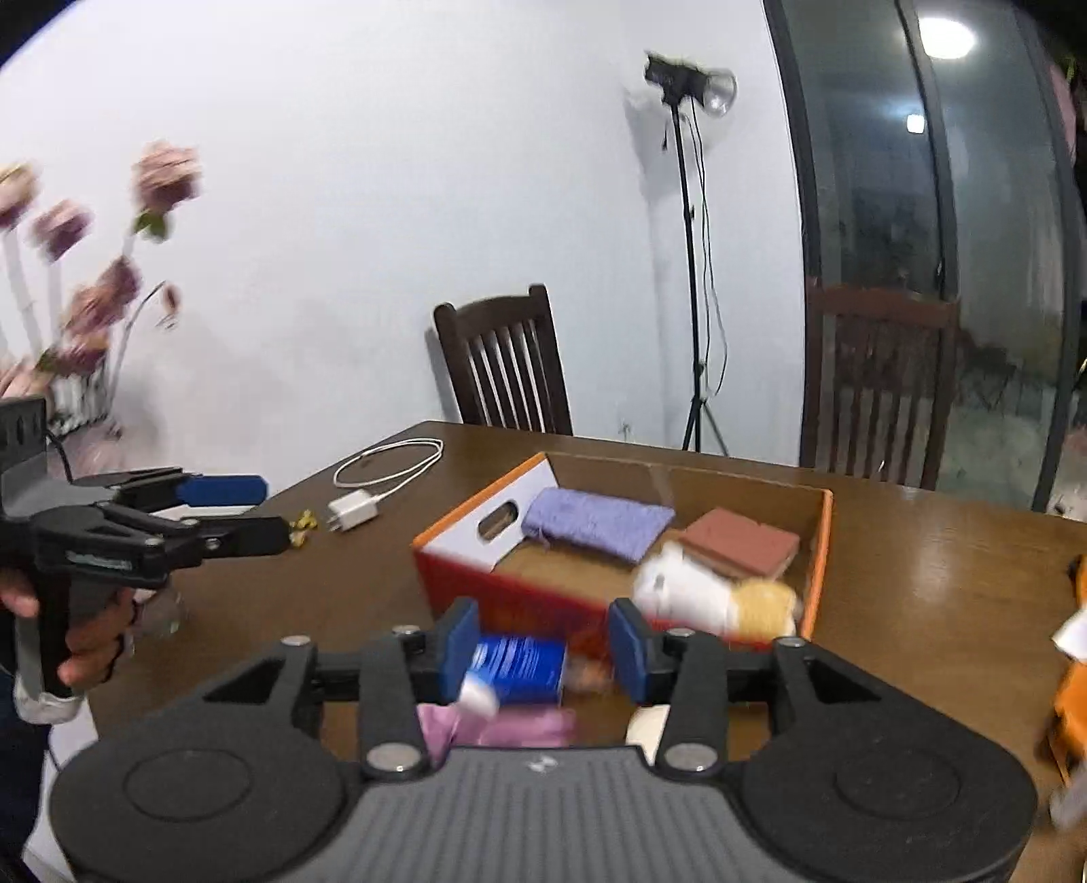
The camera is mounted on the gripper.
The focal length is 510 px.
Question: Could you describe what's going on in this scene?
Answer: A gripper with blue-padded fingers is held over a dark wooden table, facing an open box with a few soft-looking items inside. On the left, a hand holds another gripper near some pink flowers, and a white cable lies on the table. Behind are wooden chairs, a lamp on a tripod stand, a white wall and tall glass panels.

Question: Figure out the length of the purple cloth @ (598, 519).
Answer: 0.143m.

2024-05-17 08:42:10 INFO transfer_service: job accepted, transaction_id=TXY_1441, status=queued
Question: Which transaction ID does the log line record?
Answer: TXY_1441

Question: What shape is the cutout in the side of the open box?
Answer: A rounded oval slot

Question: Which one is closer to the lens, the plush toy @ (706, 598) or the cardboard box @ (819, 543), in this image?
Answer: The plush toy.

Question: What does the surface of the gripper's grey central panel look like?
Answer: It has a row of parallel raised ridges running along it.

